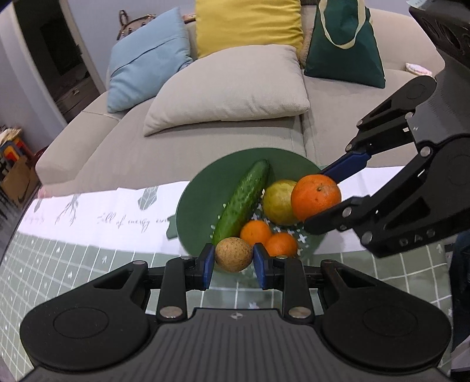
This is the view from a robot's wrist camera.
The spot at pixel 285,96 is 7 cm above the table.
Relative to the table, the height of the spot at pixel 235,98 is 7 cm.
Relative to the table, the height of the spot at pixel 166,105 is 8 cm.
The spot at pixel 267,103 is 6 cm above the table.
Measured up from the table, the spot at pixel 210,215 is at 3 cm.
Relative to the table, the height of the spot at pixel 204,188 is 6 cm.
